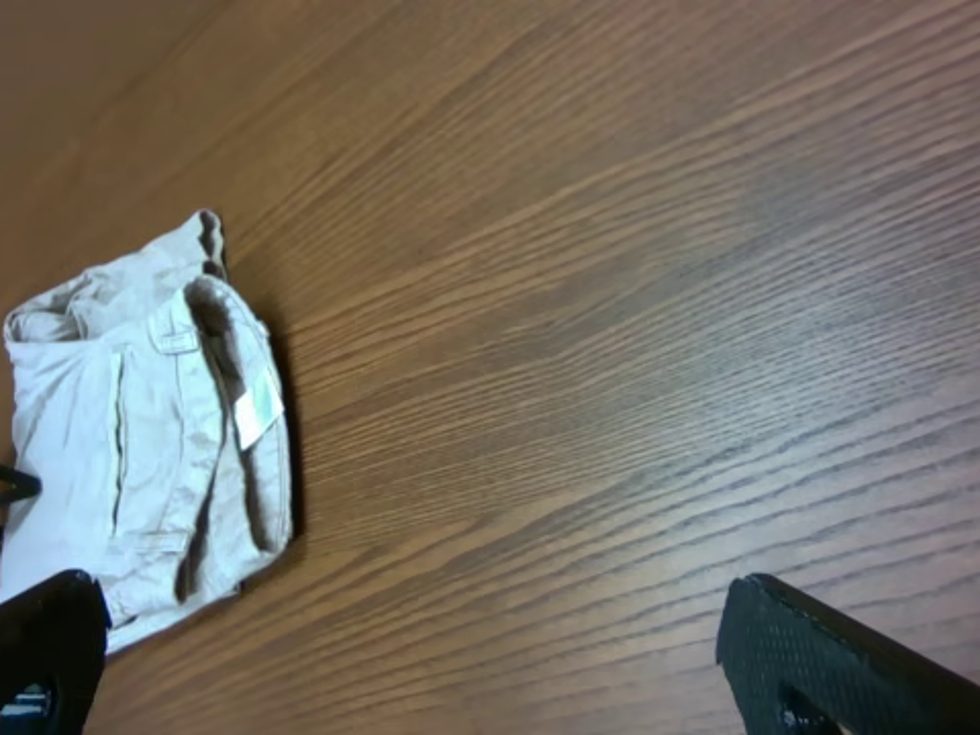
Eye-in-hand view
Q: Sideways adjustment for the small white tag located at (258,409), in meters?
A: It comes to 0.106 meters left.
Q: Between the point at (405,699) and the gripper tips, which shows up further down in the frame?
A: The point at (405,699) is further down in the frame.
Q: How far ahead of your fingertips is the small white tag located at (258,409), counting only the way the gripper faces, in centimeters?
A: Something like 32.0 centimeters.
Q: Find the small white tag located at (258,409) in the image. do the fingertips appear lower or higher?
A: The fingertips are lower in the image.
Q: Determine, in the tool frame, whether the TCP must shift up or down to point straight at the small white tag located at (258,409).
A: You'd move down.
